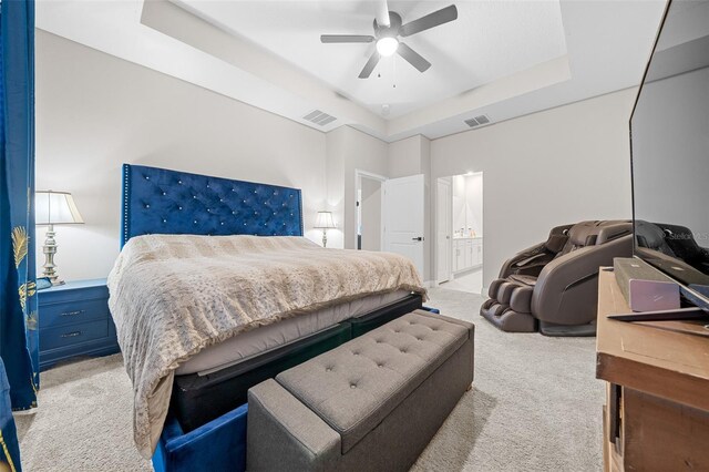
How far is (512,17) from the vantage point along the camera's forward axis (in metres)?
2.50

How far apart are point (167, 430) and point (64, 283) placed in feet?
7.15

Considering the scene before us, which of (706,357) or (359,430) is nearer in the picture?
(706,357)

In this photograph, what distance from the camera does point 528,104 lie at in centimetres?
366

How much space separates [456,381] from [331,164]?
3764 millimetres

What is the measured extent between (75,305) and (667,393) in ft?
10.5

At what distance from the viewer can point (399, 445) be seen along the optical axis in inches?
42.1

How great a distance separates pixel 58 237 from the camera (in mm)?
2336

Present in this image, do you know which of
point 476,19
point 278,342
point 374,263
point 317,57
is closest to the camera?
point 278,342

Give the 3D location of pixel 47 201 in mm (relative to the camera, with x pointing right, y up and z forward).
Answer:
(-2396, 272, 2045)

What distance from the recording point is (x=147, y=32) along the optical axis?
233 cm

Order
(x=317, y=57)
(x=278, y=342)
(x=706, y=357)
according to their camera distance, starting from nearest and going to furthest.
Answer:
(x=706, y=357)
(x=278, y=342)
(x=317, y=57)

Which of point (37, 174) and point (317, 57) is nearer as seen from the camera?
point (37, 174)

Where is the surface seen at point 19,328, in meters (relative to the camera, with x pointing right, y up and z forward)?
(-1.95, -0.54, 1.53)

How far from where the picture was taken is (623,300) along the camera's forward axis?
37.8 inches

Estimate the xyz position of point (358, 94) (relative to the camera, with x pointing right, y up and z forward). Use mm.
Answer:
(58, 2114, 3926)

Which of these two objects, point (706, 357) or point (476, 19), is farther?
point (476, 19)

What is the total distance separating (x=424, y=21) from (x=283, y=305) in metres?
2.54

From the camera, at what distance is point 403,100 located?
13.4 feet

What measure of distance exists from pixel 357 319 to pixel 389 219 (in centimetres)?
352

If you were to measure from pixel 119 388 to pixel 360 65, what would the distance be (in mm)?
3834

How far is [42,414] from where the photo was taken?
1.52m

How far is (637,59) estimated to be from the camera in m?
2.69
